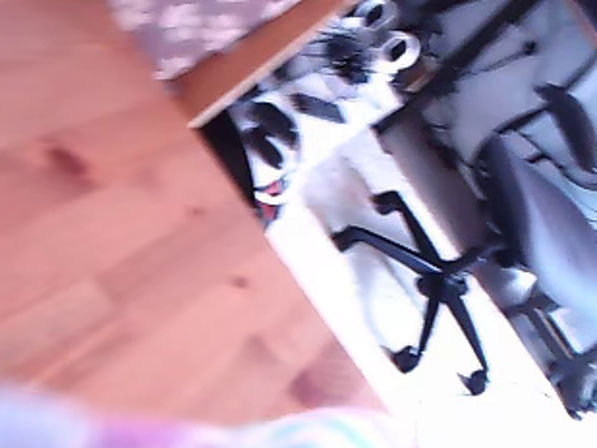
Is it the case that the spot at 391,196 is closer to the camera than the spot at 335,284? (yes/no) No
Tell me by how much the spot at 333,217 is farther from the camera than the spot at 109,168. Roughly 1.80 m
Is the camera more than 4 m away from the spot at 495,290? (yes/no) No
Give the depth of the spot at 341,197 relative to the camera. Roughly 2.51 m
